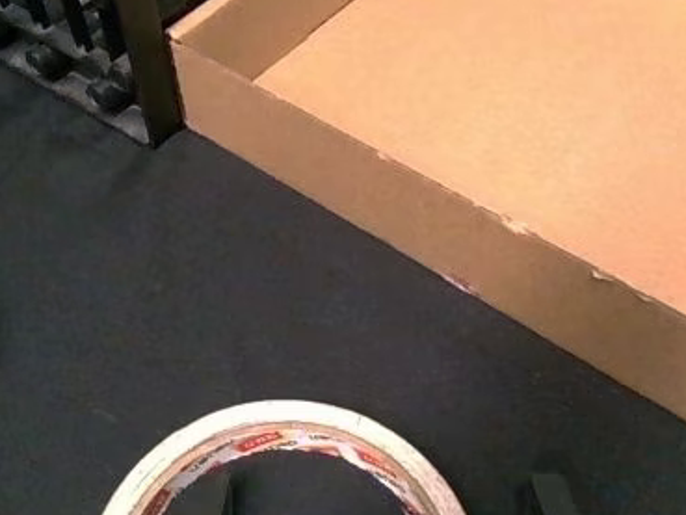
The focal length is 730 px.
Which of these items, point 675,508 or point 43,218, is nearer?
point 675,508

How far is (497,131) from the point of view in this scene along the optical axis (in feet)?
0.872

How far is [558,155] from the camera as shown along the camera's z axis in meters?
0.259

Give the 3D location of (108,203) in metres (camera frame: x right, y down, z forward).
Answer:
(-0.078, -0.018, 0.244)

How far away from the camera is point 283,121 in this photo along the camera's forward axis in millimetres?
226

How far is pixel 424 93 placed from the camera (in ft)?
0.911

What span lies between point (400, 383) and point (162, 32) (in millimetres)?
133

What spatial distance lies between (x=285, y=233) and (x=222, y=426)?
0.072 m

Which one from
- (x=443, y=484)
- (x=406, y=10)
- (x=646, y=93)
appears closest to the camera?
(x=443, y=484)

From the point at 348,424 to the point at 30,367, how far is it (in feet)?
0.304

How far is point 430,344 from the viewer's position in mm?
212

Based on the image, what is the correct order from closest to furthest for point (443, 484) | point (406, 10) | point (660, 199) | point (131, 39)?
point (443, 484) < point (131, 39) < point (660, 199) < point (406, 10)

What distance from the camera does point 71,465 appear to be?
7.46 inches

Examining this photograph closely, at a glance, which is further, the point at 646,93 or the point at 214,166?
the point at 646,93

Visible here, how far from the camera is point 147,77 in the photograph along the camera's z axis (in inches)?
9.33

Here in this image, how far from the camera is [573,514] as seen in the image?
0.164 m

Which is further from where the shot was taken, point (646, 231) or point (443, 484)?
point (646, 231)

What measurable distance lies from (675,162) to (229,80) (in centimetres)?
15.7

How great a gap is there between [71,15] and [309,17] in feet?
0.297

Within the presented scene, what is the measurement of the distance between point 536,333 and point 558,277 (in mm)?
28

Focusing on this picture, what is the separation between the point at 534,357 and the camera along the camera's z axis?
210 millimetres

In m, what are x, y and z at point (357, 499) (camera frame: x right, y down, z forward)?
(0.004, 0.062, 0.185)

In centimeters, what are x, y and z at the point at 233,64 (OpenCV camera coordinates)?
(-3.9, -7.0, 26.6)
